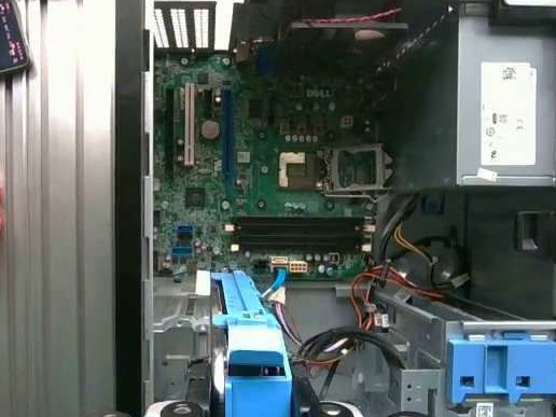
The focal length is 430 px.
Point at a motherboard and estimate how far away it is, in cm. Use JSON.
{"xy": [272, 164], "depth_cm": 46.3}
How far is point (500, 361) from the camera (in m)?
0.322
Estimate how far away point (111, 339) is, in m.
0.483
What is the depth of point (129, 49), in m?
0.304
